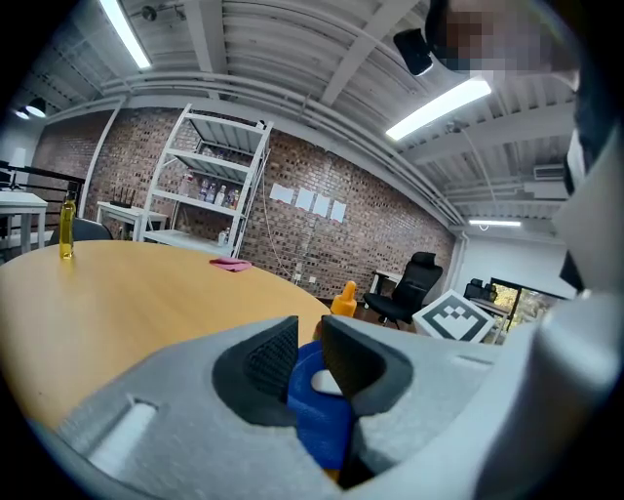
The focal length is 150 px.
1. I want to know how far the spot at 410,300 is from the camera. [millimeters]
Close to 1319 mm.
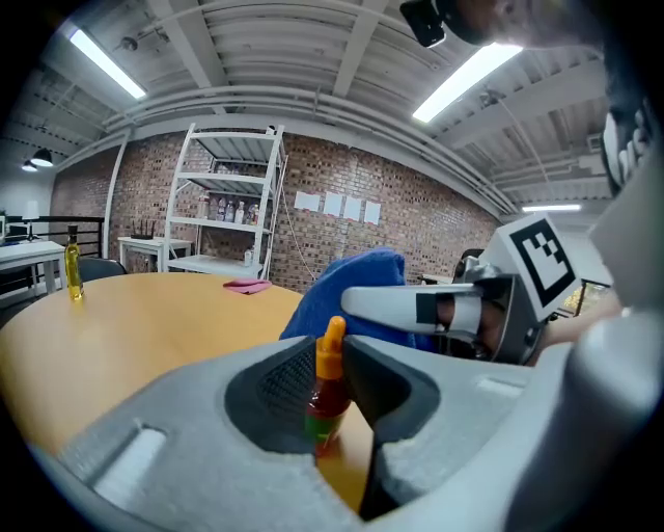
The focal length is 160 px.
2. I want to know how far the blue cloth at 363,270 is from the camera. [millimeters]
Close to 133 mm.
